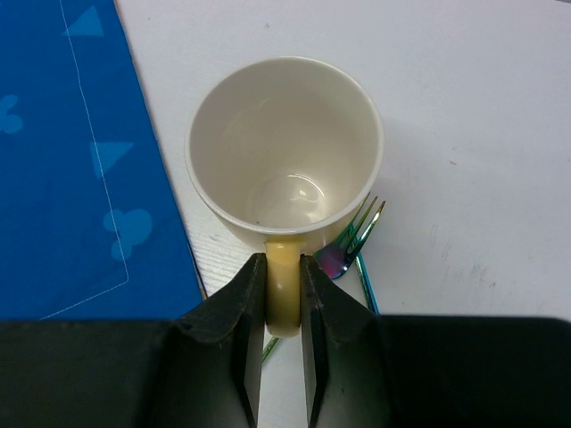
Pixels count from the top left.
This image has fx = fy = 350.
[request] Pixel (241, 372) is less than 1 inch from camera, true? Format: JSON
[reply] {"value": false}
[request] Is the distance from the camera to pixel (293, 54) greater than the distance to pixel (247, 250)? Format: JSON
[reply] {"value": true}
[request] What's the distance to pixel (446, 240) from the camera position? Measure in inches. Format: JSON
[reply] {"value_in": 8.9}
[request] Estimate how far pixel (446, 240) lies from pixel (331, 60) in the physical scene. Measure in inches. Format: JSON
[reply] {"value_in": 6.2}
